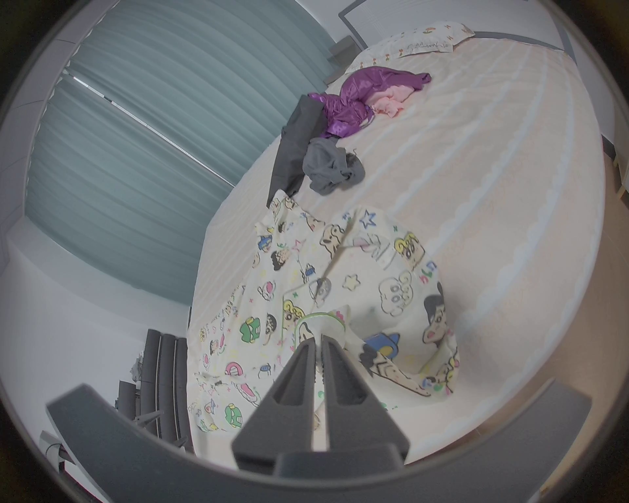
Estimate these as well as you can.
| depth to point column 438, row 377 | 0.099 m |
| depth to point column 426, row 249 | 0.164 m |
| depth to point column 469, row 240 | 0.134 m |
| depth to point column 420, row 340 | 0.113 m |
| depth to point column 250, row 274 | 0.340 m |
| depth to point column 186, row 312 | 1.865 m |
